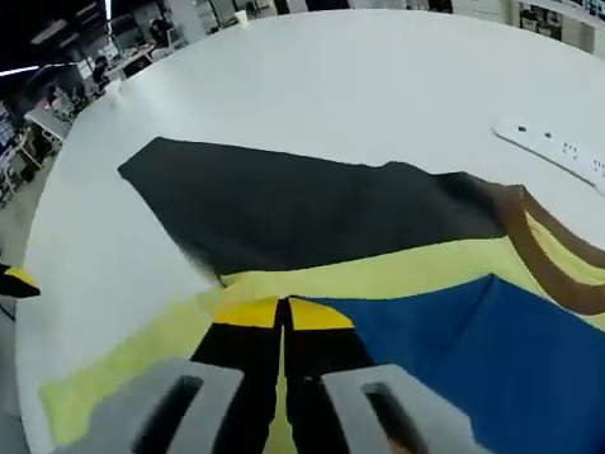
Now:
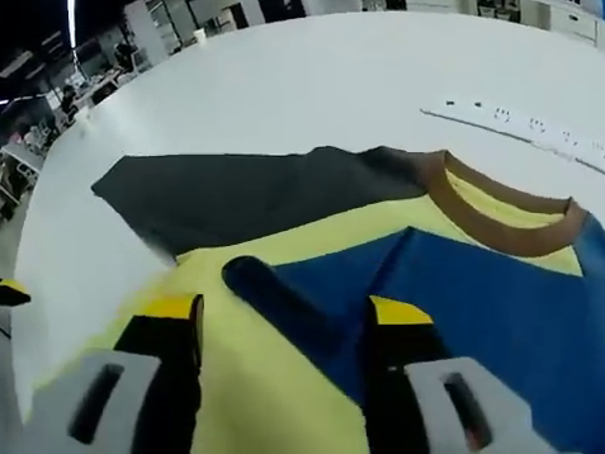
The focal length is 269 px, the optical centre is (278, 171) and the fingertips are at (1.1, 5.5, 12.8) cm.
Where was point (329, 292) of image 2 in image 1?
[405, 343]
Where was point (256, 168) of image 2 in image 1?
[317, 174]
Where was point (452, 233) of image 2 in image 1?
[529, 285]
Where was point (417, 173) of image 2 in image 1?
[497, 209]
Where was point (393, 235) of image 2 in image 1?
[475, 282]
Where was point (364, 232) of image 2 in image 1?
[444, 275]
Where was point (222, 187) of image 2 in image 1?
[275, 192]
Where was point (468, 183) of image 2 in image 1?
[543, 227]
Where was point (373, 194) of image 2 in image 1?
[453, 230]
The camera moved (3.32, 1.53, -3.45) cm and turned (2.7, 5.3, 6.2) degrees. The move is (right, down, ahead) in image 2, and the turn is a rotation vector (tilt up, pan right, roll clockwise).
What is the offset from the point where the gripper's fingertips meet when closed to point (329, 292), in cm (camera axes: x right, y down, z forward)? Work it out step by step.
In image 1: (405, 343)
Lens distortion: too large to triangulate
Estimated depth ≈ 13.6 cm
Right of the camera ≈ 2.8 cm
Down from the camera ≈ 6.7 cm
From the fingertips = (right, down, depth) - fingertips = (2.8, 6.7, 13.6) - (1.1, 5.5, 12.8) = (1.7, 1.2, 0.8) cm
Would closing now pinch that exact spot? maybe
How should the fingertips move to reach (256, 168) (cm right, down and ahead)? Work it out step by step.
In image 1: (317, 174)
Lens distortion: small
Corrected for the turn = (317, 174) rotated by (-2.7, -5.3, -6.2) degrees = (293, 184)
Parallax in x = 293 - 256 = 37 px
Pixels from centre = 293 - 278 = 15 px
Depth = (focal length × move right - pixels from centre × move ahead) / parallax = (269 × 3.32 - 15 × (-3.45)) / 37 = (893.08 - (-51.75)) / 37 = 944.83 / 37 = 25.5 cm
Right of the camera = (x - centre x) × depth / focal length = (256 - 278) × 25.5 / 269 = -2.1 cm
Down from the camera = (y - centre y) × depth / focal length = (168 - 171) × 25.5 / 269 = -0.3 cm
From the fingertips = (right, down, depth) - fingertips = (-2.1, -0.3, 25.5) - (1.1, 5.5, 12.8) = (-3.2, -5.8, 12.7) cm
Would closing now pinch that exact spot? no
